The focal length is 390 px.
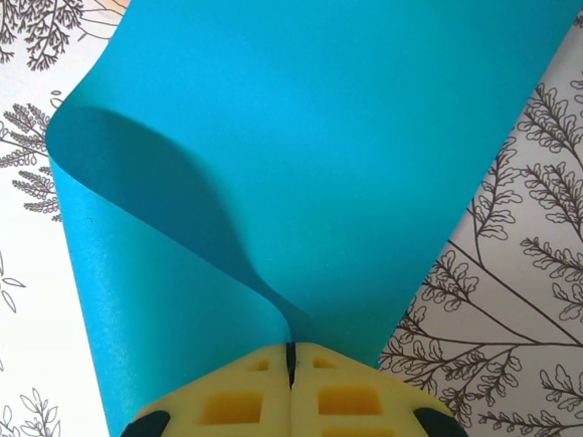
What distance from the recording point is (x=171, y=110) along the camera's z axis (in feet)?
0.321

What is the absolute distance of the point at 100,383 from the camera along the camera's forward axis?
0.099m

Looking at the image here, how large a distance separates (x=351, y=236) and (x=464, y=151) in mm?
32

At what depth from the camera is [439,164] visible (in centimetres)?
8.9

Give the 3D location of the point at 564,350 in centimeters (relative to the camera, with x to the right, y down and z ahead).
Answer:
(6.1, 2.9, 8.8)

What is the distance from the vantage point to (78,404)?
10.4 centimetres

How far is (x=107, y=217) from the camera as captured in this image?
9.5 cm

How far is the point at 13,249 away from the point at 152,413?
0.074 metres

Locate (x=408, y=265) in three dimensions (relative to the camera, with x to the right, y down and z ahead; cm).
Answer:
(2.7, 1.1, 9.1)

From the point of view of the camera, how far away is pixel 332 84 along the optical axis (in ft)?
0.300

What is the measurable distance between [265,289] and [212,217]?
0.022 meters

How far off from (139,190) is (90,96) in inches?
1.12

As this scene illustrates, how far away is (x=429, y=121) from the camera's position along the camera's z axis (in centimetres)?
8.8

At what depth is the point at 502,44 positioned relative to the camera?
8.6cm

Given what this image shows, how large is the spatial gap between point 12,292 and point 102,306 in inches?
1.30

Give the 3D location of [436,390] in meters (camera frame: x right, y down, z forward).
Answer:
(0.034, 0.040, 0.092)

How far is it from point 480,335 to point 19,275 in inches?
4.72

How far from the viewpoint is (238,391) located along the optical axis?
70mm
